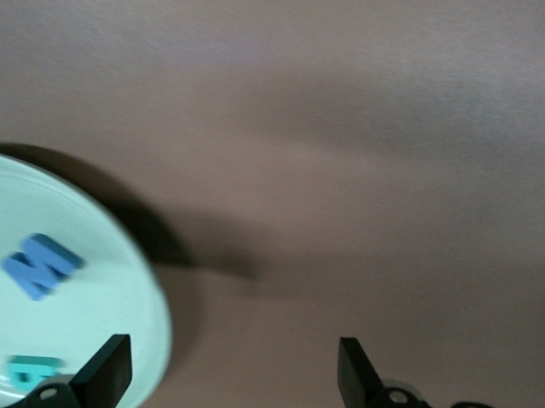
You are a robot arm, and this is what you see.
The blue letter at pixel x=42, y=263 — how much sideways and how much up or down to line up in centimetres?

left by 11.7 / up by 3.4

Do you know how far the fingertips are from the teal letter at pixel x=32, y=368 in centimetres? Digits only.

16.8

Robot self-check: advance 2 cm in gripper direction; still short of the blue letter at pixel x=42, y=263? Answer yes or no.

yes

